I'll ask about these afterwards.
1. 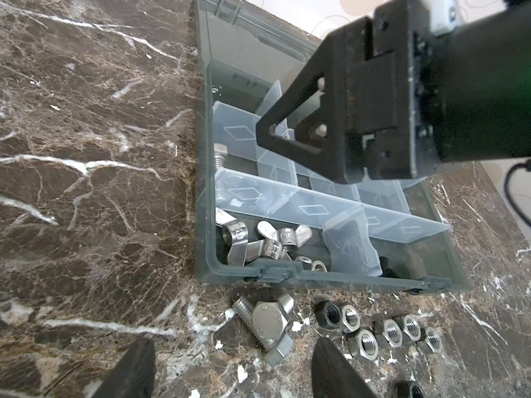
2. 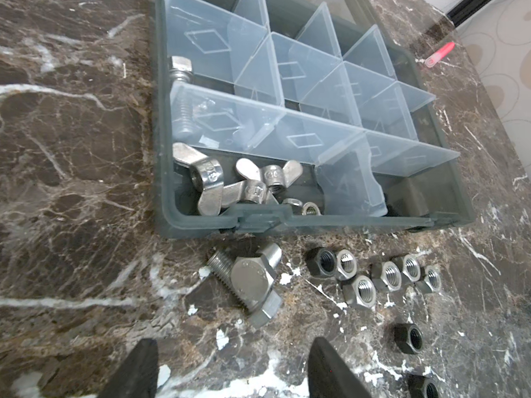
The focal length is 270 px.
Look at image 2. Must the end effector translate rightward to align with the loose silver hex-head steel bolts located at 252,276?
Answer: yes
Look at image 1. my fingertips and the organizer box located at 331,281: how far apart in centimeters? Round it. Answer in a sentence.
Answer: The distance separating the organizer box located at 331,281 from the fingertips is 15 centimeters.
